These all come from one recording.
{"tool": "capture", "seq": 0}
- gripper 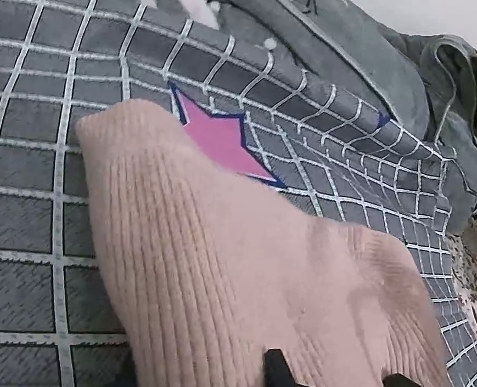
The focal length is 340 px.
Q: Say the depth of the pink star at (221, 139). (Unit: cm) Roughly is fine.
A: Around 28cm
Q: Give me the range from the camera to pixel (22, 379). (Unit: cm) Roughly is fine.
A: Around 9cm
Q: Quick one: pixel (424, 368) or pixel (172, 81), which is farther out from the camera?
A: Pixel (172, 81)
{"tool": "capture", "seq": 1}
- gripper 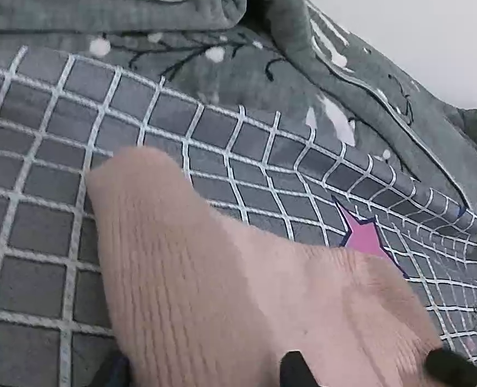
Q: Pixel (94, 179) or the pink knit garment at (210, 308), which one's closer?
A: The pink knit garment at (210, 308)
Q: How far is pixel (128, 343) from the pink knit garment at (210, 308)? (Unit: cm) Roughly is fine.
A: Around 4cm
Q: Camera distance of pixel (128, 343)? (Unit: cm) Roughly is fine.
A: Around 11cm
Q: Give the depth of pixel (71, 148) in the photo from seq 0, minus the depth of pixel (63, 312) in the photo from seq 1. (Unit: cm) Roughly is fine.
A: 4cm
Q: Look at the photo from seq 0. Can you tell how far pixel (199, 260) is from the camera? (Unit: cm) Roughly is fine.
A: Around 12cm
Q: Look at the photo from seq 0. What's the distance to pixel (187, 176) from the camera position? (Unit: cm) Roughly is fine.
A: Around 15cm
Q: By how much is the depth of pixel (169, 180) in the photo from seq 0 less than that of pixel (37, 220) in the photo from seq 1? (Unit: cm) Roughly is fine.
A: 3cm
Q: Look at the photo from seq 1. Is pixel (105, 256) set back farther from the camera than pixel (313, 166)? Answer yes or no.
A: No
